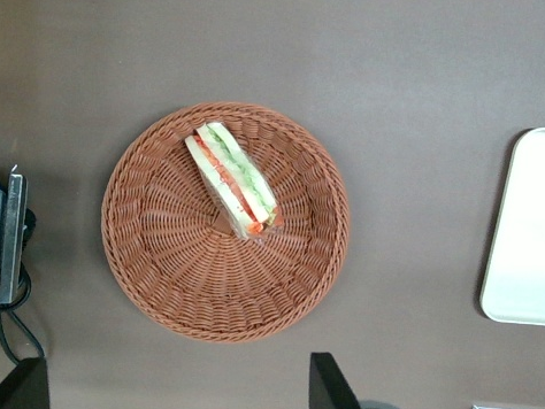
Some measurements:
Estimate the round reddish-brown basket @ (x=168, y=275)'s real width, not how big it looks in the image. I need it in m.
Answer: It measures about 0.290 metres.
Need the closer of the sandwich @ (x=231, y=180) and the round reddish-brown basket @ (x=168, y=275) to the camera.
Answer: The nearer one is the sandwich.
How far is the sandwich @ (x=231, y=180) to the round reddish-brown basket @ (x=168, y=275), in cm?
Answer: I get 18.2 centimetres.
